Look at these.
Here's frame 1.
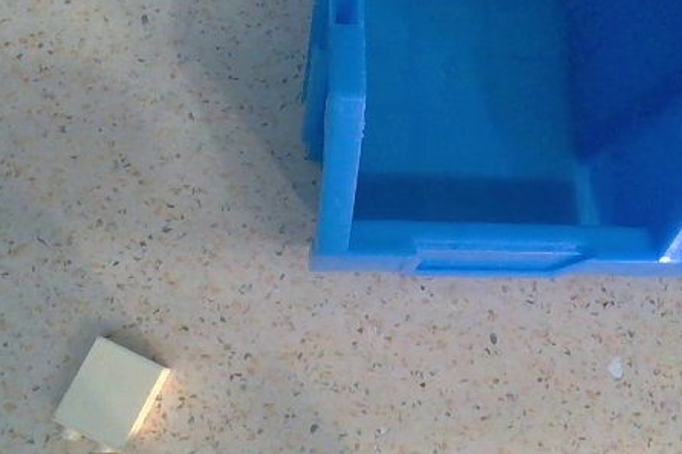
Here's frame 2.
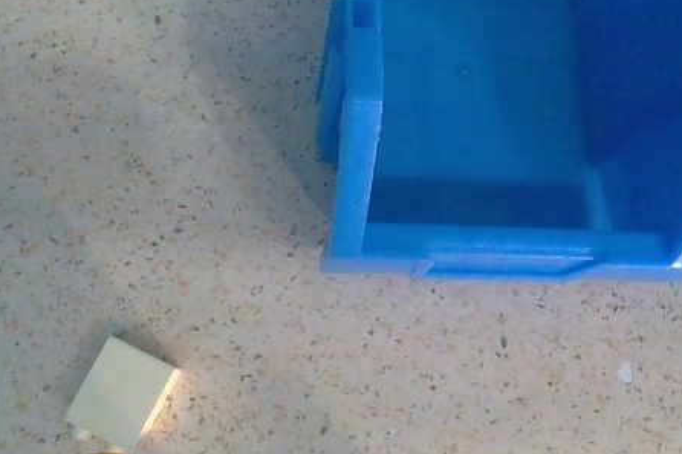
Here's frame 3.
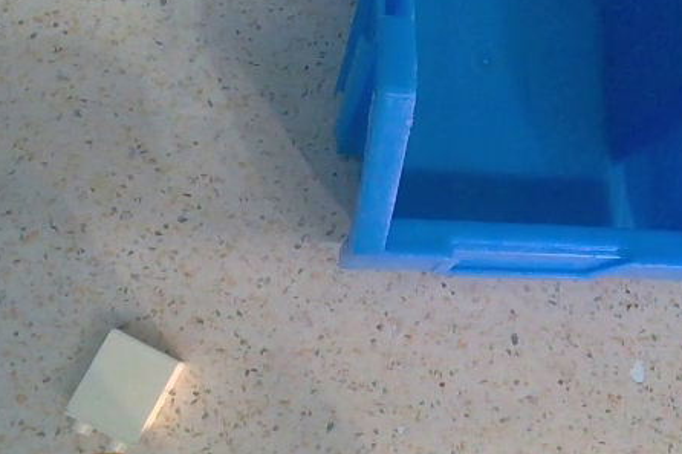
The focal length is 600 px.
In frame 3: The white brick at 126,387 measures 3 centimetres across.
